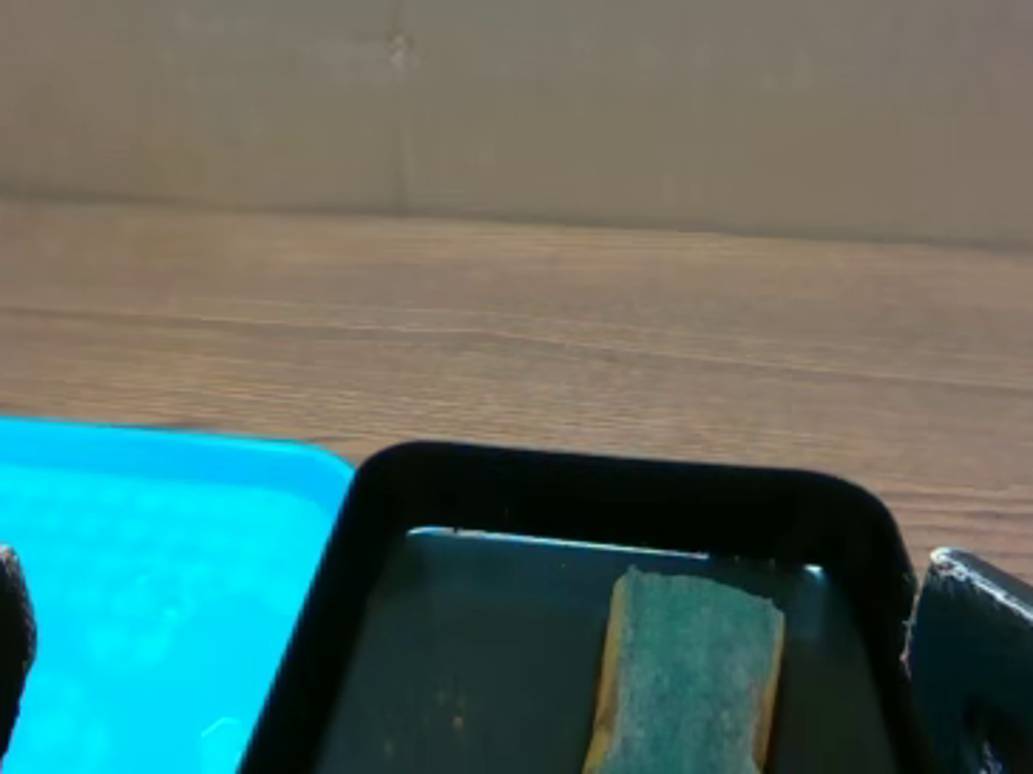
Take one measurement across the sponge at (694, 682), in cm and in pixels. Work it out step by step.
Physical size ≈ 4.9 cm
Edge pixels: (603, 669), (772, 693)
Apparent size = √((772 − 603)² + (693 − 669)²) = 171 px
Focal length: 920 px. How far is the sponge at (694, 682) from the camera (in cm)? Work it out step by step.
Depth = focal length × physical size ÷ apparent size = 920 × 4.9 ÷ 171 = 26.4 cm
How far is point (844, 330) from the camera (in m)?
0.508
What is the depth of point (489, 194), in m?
0.651
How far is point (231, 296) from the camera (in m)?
0.559
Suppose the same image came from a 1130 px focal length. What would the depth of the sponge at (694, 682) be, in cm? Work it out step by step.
Depth = focal length × physical size ÷ apparent size = 1130 × 4.9 ÷ 171 = 32.4 cm
